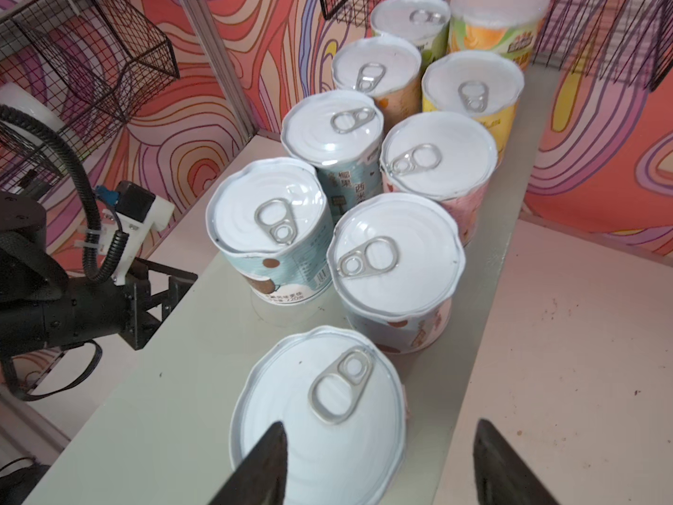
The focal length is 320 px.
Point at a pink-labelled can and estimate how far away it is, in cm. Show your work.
Location: (438, 150)
Opposite edges: (391, 129), (485, 193)
Apparent span = sqrt((485 - 391)**2 + (193 - 129)**2) = 114 px
True span ~ 7.7 cm
Depth = focal length * true span / apparent span = 320 * 7.7 / 114 = 21.6 cm
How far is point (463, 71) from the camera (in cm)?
24.9
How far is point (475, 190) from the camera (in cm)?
19.3
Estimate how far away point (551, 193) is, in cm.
64.4
